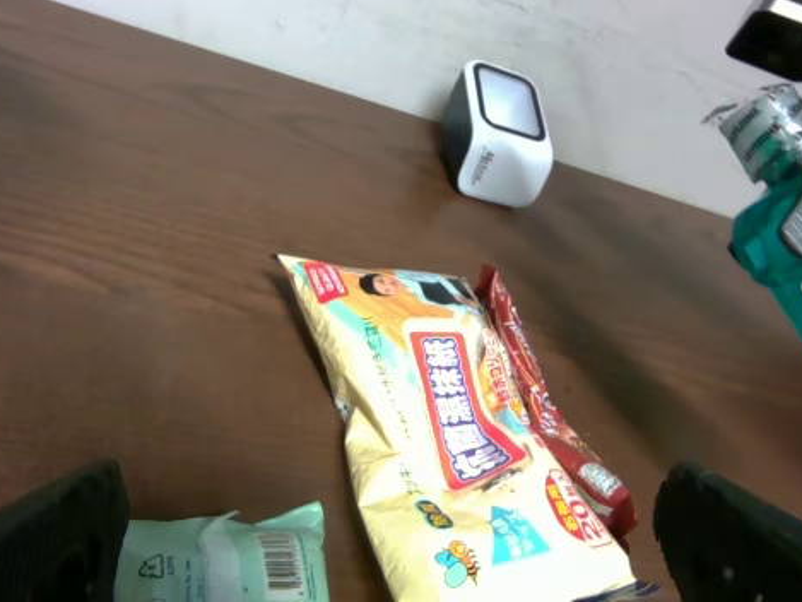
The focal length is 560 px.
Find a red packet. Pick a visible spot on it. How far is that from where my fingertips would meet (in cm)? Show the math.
Where the fingertips would meet: pixel (383, 491), depth ≈ 9.5 cm
Red packet: pixel (602, 489), depth ≈ 27.6 cm
Forward = object depth - fingertip depth = 27.6 - 9.5 = 18.1 cm
Right of the fingertips ≈ 10.8 cm
Down from the fingertips ≈ 6.4 cm
Total distance = √(forward² + right² + down²) = √(18.1² + 10.8² + 6.4²) = 22.0 cm
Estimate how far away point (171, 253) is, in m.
0.321
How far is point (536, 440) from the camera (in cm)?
28.4
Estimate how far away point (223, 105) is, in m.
0.463
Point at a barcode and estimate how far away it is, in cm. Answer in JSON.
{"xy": [279, 544], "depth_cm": 20.7}
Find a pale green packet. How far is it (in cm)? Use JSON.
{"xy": [192, 560], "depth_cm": 19.0}
